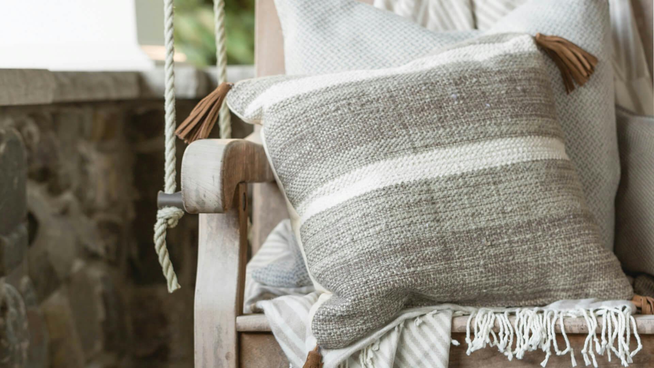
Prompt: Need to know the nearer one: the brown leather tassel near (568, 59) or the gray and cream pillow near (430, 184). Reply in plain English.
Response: Should be the gray and cream pillow.

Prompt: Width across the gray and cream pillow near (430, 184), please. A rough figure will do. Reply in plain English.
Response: Around 0.6 m, I'd say.

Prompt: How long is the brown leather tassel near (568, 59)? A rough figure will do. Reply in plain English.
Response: 0.1 m or so.

